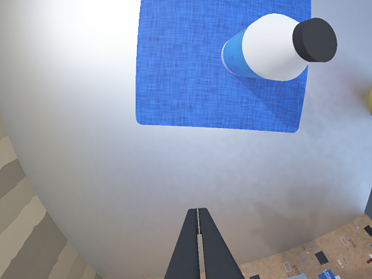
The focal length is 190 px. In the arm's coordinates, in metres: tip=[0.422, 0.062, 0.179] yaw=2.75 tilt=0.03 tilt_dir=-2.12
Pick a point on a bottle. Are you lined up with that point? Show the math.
Bottle: pixel (279, 47)
Where the gripper would land: (191, 131)
Error right in the image ≈ 0.068 m
Error up in the image ≈ 0.113 m
Image right, in the arm's axes = (cos(yaw), sin(yaw)) = (cos(2.75), sin(2.75)) = (-0.924, 0.382)
Image up, in the arm's axes = (-sin(yaw), cos(yaw)) = (-0.382, -0.924)
Move = error right × image right + error up × image up = 0.068 × (-0.924, 0.382) + 0.113 × (-0.382, -0.924) = (-0.106, -0.078) m
New position = tip + move = (0.422, 0.062) + (-0.106, -0.078) = (0.316, -0.016) m
Length of the move = √((-0.106)² + (-0.078)²) = 0.132 m
Lined up (within 0.02 m)? 0.132 ≥ 0.02, so no
